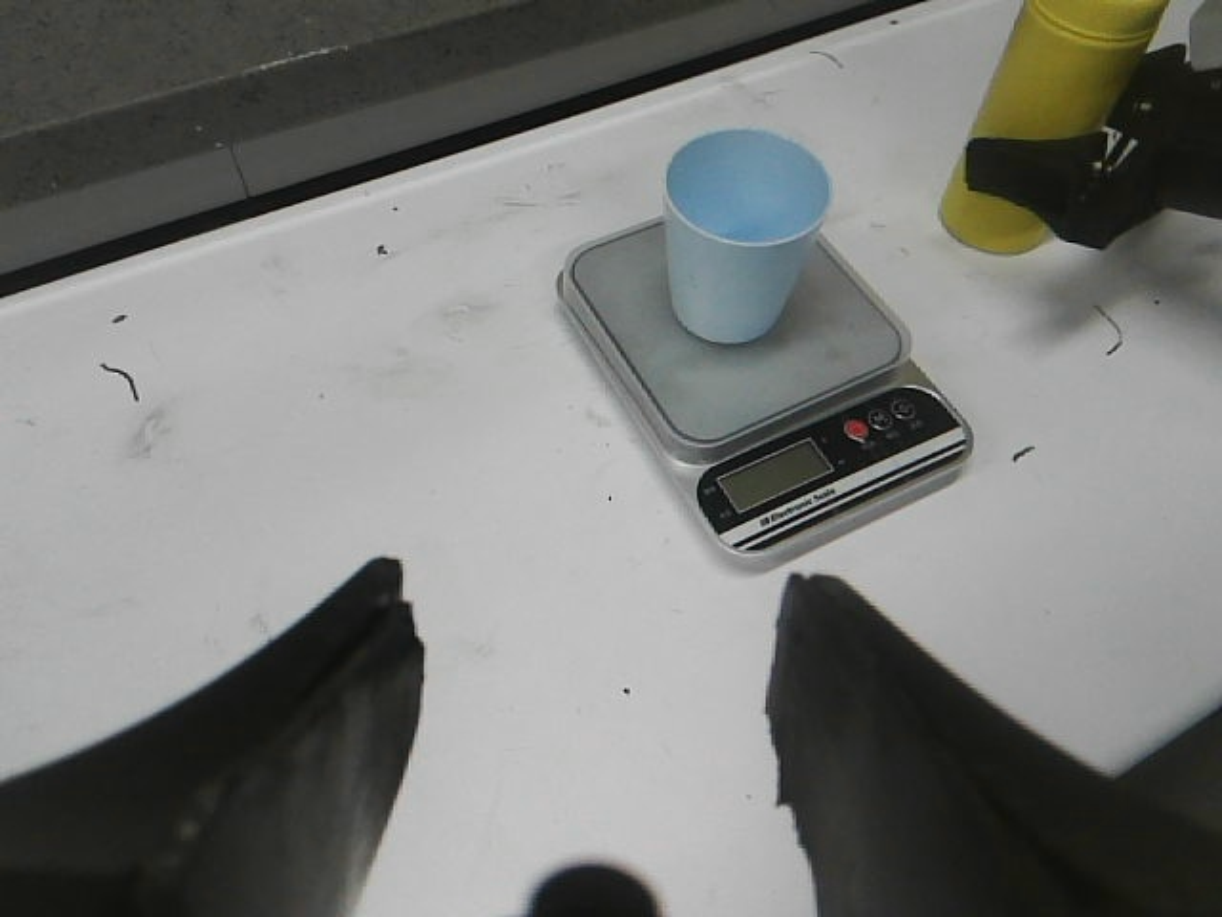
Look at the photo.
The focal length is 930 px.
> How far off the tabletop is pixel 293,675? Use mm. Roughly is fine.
~313 millimeters
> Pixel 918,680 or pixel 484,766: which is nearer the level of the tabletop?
pixel 484,766
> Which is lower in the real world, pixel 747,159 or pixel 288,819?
pixel 747,159
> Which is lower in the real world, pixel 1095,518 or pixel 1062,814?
pixel 1095,518
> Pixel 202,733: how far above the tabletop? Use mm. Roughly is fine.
~320 millimeters
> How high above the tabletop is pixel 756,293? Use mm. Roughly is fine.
~83 millimeters
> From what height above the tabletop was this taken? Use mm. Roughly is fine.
~398 millimeters
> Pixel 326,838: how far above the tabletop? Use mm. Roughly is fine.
~302 millimeters
